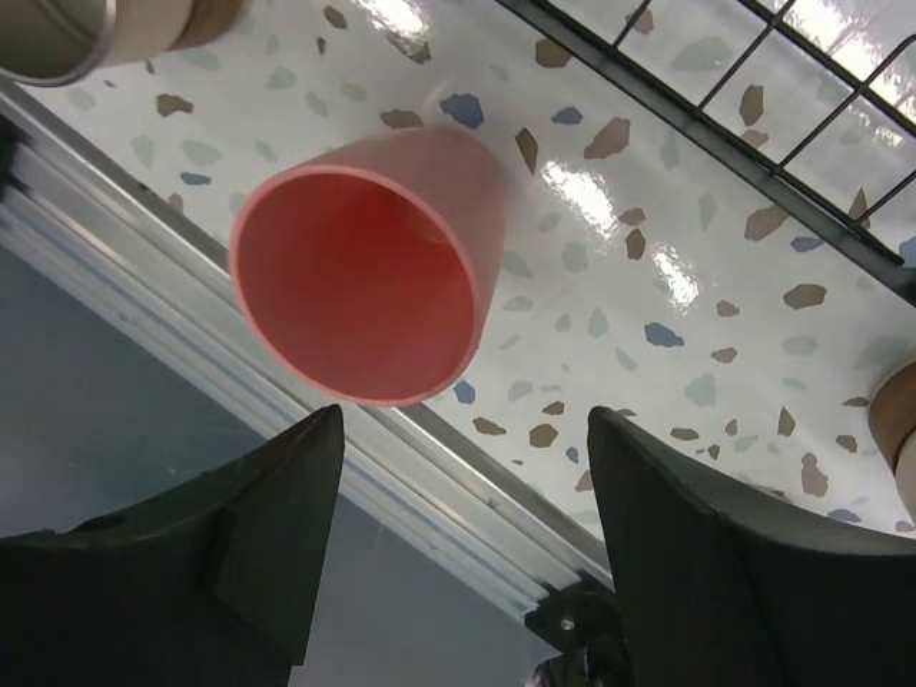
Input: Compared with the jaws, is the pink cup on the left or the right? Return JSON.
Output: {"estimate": "left"}
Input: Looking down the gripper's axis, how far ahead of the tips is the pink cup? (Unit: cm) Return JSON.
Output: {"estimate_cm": 9.0}
